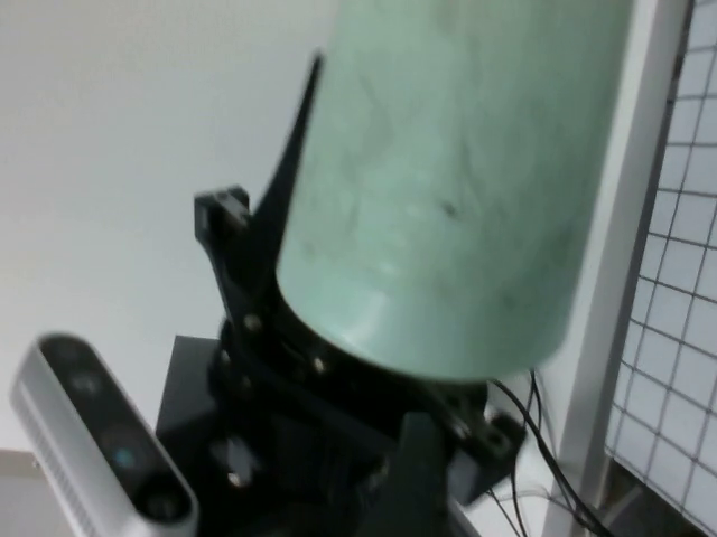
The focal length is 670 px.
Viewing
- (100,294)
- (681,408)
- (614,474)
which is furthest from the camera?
(100,294)

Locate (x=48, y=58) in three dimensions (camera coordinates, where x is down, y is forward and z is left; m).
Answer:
(-0.321, 1.000, 0.440)

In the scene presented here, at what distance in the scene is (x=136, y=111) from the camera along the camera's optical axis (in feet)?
3.41

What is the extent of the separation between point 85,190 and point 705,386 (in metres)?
0.91

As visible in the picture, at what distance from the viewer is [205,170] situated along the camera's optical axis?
1.09 m

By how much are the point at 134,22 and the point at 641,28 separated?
699mm

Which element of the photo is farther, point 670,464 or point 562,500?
point 562,500

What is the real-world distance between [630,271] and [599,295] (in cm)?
5.0

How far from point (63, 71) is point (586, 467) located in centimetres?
88.6

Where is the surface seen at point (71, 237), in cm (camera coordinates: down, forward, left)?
(-6.4, 110.2, 45.0)

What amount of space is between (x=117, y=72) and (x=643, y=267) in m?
0.79

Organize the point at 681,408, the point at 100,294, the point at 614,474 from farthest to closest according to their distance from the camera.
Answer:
1. the point at 100,294
2. the point at 614,474
3. the point at 681,408

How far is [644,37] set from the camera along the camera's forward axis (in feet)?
2.11

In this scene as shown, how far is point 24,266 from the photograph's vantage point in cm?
111.7

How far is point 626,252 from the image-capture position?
0.64m

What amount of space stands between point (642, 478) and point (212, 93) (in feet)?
2.62

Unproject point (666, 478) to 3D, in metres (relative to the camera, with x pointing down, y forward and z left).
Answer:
(0.163, 0.553, -0.256)

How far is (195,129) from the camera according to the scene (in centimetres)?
106.4

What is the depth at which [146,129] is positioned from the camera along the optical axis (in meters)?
1.05

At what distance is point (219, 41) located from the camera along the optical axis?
1.02 meters

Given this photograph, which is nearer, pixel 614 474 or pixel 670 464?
pixel 670 464

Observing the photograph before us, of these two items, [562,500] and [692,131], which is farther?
[562,500]

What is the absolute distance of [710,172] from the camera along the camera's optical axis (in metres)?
0.54
